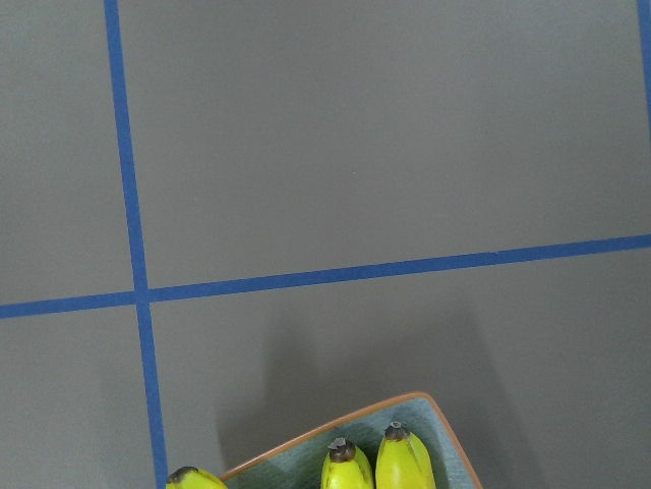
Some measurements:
Between the spot at x=390, y=395 and the spot at x=415, y=424, the more distant from the lens is the spot at x=390, y=395.
The estimated depth of the spot at x=535, y=60 from the camera is 14.2 inches.
Looking through the camera, the spot at x=530, y=42 is about 14.1 inches away.
